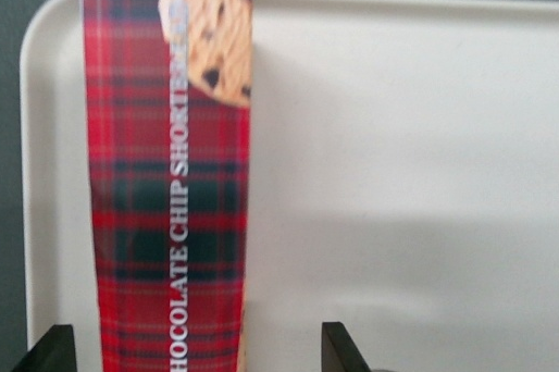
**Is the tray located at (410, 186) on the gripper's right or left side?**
right

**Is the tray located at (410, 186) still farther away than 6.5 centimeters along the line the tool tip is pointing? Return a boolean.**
false

